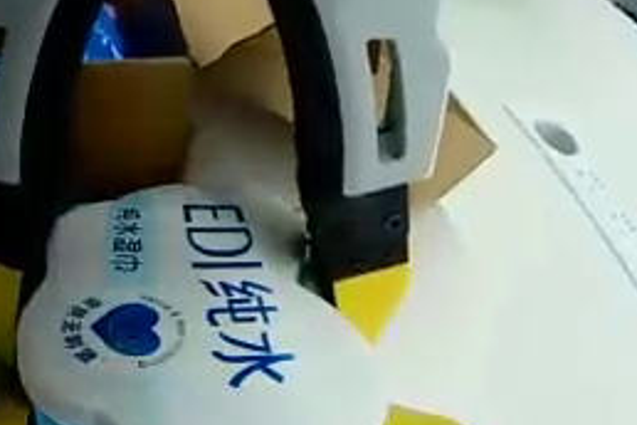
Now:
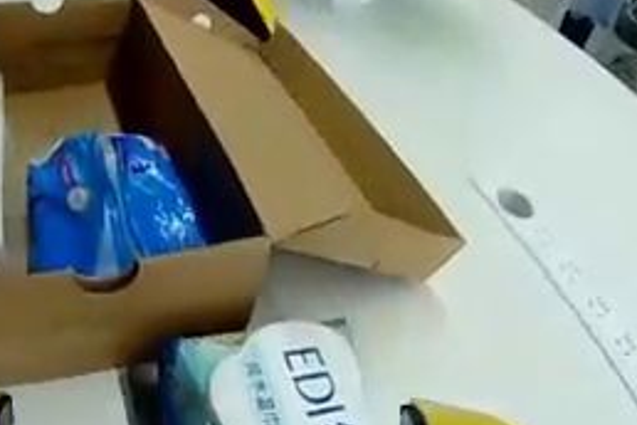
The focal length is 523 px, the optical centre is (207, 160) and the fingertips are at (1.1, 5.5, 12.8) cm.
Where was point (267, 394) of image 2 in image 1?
[136, 237]
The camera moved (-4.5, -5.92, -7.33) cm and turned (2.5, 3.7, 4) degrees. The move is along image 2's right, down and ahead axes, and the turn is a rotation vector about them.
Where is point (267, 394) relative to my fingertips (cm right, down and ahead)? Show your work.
Match in image 1: (136, 237)
Lens distortion: large, but it mostly cancels out here
With the camera's turn undone = (136, 237) rotated by (-2.5, -3.7, -4) degrees = (107, 267)
Shift in x = 107 - 267 = -160 px
Pixels from centre = 107 - 207 = -100 px
Depth = (focal length * move right - pixels from centre * move ahead) / shift = (523 * (-4.5) - (-100) * (-7.33)) / (-160) = (-2353.5 - 733) / (-160) = -3086.5 / (-160) = 19.3 cm
Right of the camera: about 2.4 cm
Down from the camera: about 9.2 cm
Offset = (right, down, depth) - fingertips = (2.4, 9.2, 19.3) - (1.1, 5.5, 12.8) = (1.3, 3.7, 6.5) cm
Between the fingers? no
